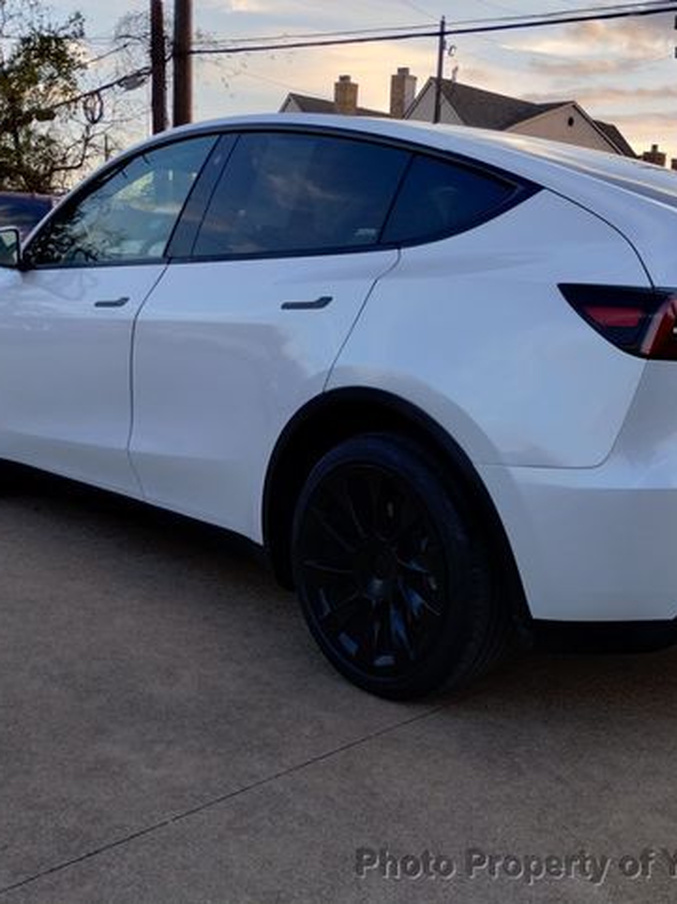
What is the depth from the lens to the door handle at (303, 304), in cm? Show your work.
Opposite edges: (280, 308), (332, 300)
True size across the view ≈ 14.2 cm
Size in the image = sqrt((332 - 280)^2 + (308 - 300)^2) = 53 px
Focal length ≈ 970 px
Depth = focal length * true size / size in the image = 970 * 14.2 / 53 = 259.9 cm
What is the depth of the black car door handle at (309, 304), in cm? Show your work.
Opposite edges: (280, 308), (332, 301)
True size across the view ≈ 14.0 cm
Size in the image = sqrt((332 - 280)^2 + (308 - 301)^2) = 52 px
Depth = focal length * true size / size in the image = 970 * 14.0 / 52 = 261.2 cm
